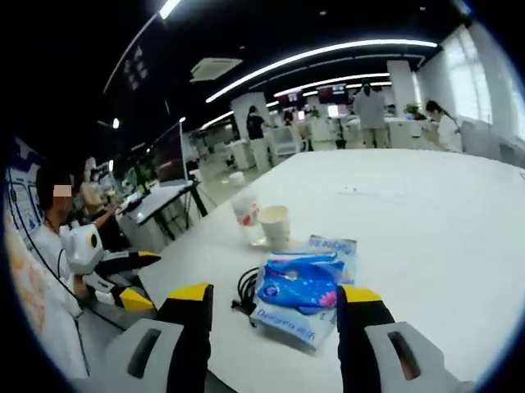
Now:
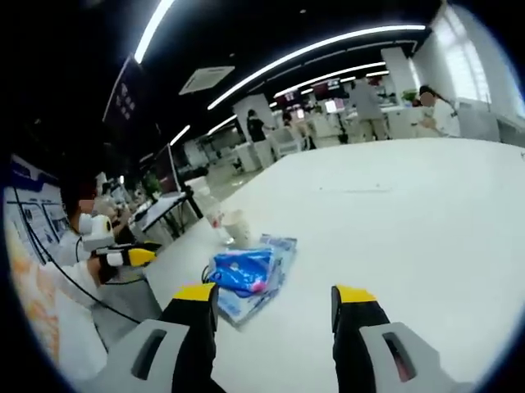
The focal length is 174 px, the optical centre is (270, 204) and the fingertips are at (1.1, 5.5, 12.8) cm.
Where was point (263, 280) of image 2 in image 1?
[334, 291]
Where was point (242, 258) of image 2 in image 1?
[303, 264]
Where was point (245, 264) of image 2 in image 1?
[307, 271]
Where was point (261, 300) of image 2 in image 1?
[334, 315]
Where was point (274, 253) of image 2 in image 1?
[336, 257]
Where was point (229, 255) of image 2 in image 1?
[283, 262]
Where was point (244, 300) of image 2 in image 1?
[314, 318]
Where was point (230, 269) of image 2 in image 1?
[286, 280]
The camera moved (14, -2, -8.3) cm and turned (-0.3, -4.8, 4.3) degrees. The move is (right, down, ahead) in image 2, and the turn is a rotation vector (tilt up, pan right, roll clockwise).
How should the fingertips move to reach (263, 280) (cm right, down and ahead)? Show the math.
Match in image 1: (334, 291)
Lens distortion: too large to triangulate
Depth by eye ≈ 30.8 cm
Right of the camera ≈ -1.3 cm
Down from the camera ≈ 14.5 cm
Offset = (right, down, depth) - fingertips = (-1.3, 14.5, 30.8) - (1.1, 5.5, 12.8) = (-2.4, 9.0, 18.0) cm
Between the fingers? no
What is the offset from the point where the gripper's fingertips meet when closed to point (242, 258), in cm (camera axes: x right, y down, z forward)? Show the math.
Match in image 1: (303, 264)
Lens distortion: small
Corrected for the turn = (303, 264) rotated by (0.3, 4.8, -4.3) degrees = (323, 261)
Parallax in x = 323 - 242 = 81 px
Pixels from centre = 323 - 270 = 53 px
Depth = (focal length · move right - pixels from centre · move ahead) / parallax = (174 · 14 - 53 · (-8.3)) / 81 = (2436 - (-439.9)) / 81 = 2875.9 / 81 = 35.5 cm
Right of the camera ≈ -5.9 cm
Down from the camera ≈ 11.6 cm
Offset = (right, down, depth) - fingertips = (-5.9, 11.6, 35.5) - (1.1, 5.5, 12.8) = (-7.0, 6.1, 22.7) cm
Between the fingers? no
